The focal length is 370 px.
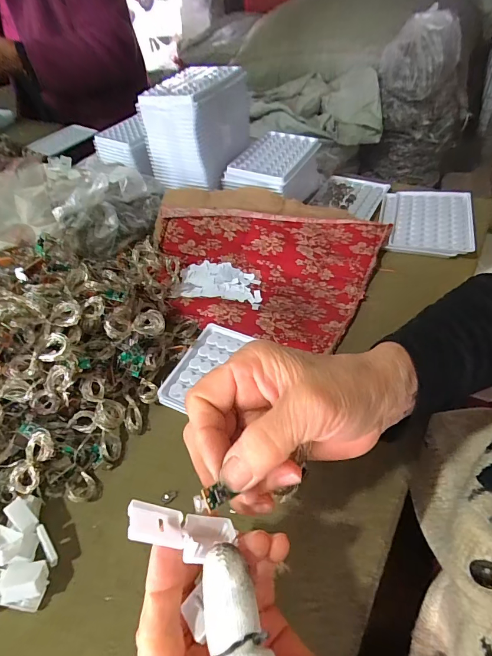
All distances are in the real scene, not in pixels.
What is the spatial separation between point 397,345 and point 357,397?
6.2cm

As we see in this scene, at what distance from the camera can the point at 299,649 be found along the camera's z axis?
0.595 feet

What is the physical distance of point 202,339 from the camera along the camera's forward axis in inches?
14.72

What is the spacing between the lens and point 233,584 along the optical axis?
16.0 cm

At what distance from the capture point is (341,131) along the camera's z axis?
1.432 meters

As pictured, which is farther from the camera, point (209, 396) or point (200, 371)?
point (200, 371)

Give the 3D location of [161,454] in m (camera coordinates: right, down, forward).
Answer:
(-0.072, 0.108, 0.312)

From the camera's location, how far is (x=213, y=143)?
480 millimetres

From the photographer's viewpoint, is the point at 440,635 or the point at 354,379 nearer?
the point at 354,379

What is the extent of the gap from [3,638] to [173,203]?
441mm

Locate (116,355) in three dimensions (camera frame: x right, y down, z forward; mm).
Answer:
(-121, 26, 341)

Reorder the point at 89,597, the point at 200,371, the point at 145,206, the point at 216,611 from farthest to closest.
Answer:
1. the point at 145,206
2. the point at 200,371
3. the point at 89,597
4. the point at 216,611

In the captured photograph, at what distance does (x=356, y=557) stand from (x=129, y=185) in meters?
0.495

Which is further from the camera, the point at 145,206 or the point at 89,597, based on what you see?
the point at 145,206

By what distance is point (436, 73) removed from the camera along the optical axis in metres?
1.358

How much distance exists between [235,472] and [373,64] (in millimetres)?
2042

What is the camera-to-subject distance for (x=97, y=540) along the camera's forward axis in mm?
275

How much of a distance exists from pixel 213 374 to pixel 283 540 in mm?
91

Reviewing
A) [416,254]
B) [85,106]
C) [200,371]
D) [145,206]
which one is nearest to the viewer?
[200,371]

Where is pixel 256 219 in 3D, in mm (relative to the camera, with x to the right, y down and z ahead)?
(13, -138, 464)

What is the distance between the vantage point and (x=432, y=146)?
1.523m

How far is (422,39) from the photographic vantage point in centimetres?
136.0

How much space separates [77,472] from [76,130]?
844 mm
